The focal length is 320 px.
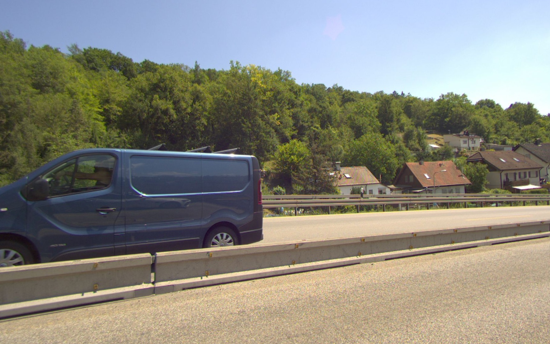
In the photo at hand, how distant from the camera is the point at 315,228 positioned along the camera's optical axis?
1009cm

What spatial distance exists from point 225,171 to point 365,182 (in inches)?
2099

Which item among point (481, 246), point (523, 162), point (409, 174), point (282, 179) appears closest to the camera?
point (282, 179)

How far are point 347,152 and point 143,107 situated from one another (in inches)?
1730

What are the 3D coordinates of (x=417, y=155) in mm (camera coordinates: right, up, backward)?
(32886, 3586, -75749)

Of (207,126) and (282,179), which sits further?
(207,126)

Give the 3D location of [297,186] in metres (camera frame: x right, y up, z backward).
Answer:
(0.44, -0.27, -6.48)

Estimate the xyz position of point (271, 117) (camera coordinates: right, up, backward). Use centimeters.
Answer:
(-87, 1238, -7664)

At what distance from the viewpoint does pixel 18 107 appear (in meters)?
44.0

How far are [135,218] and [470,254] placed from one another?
6620 millimetres

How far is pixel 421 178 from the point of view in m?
60.1

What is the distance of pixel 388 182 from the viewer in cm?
6608

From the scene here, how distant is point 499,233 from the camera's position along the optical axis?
350 inches

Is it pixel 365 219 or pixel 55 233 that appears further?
pixel 365 219

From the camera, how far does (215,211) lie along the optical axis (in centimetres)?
565

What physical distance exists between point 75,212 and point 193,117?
7717cm

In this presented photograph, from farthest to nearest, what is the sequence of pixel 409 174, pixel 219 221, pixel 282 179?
pixel 409 174, pixel 282 179, pixel 219 221

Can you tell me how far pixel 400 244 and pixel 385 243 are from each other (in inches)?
17.4

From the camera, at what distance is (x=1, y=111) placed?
4353cm

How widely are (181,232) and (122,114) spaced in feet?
241

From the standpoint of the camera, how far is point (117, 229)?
15.7ft

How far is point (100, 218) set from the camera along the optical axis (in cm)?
465

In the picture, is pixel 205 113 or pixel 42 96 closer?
pixel 42 96
